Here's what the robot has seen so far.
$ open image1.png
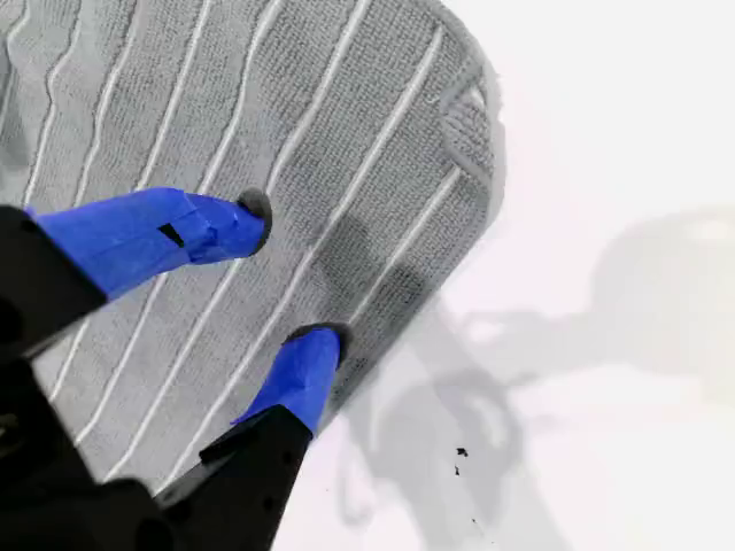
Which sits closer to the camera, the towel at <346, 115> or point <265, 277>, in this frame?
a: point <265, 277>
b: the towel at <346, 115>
b
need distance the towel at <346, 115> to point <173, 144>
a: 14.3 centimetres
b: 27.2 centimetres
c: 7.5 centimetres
c
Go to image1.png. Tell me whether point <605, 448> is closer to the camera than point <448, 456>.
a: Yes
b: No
a
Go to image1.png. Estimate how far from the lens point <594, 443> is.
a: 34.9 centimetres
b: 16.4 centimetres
b
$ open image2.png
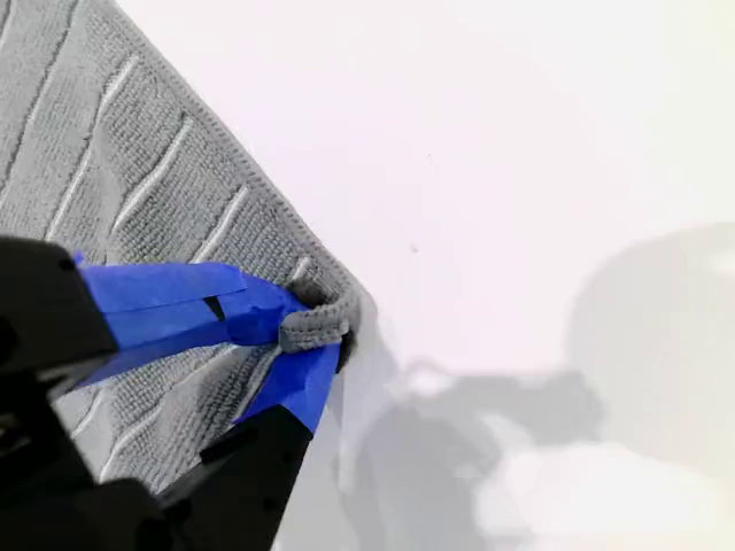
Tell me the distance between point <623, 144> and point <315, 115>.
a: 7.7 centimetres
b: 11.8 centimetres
a
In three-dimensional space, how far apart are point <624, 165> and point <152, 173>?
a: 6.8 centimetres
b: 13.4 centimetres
b
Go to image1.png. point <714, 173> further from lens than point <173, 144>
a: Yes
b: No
b
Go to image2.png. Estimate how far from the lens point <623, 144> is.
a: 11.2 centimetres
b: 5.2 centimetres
a
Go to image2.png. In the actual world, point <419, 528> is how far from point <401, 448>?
2.5 centimetres
